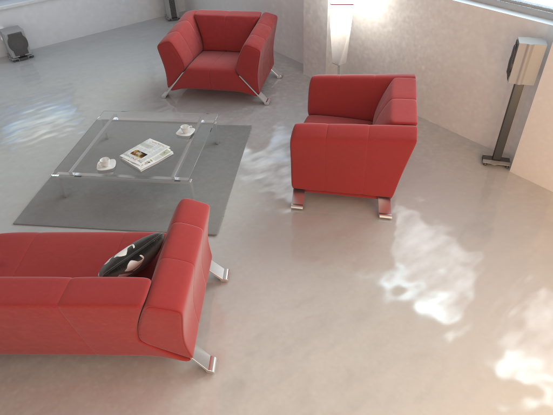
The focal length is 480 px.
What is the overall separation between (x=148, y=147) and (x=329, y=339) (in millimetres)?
2282

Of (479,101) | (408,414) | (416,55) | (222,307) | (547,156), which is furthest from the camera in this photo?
(416,55)

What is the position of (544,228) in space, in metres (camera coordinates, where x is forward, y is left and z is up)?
(3.66, -2.05, -0.16)

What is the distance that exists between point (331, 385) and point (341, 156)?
5.48 ft

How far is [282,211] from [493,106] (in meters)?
2.17

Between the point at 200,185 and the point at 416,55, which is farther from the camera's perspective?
the point at 416,55

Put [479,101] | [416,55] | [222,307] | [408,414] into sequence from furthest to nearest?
1. [416,55]
2. [479,101]
3. [222,307]
4. [408,414]

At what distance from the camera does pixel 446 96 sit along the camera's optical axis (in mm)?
4682

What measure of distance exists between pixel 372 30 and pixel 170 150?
257 cm

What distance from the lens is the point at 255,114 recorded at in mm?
5207

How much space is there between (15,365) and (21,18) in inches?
220

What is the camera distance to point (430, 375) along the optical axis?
2.74 meters

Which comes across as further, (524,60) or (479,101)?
(479,101)

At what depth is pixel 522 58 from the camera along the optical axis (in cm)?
369

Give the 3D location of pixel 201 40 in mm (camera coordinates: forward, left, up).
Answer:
(5691, 895, 1986)

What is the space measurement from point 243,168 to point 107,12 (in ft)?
15.0

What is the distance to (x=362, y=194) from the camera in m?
3.87

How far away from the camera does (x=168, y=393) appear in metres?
2.71

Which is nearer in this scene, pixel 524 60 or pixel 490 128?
pixel 524 60

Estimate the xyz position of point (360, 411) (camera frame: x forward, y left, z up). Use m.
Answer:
(2.59, -0.45, -1.10)

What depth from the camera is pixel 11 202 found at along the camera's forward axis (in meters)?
4.14

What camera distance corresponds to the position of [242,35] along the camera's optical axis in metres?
5.56

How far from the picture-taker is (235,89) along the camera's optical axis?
529 cm
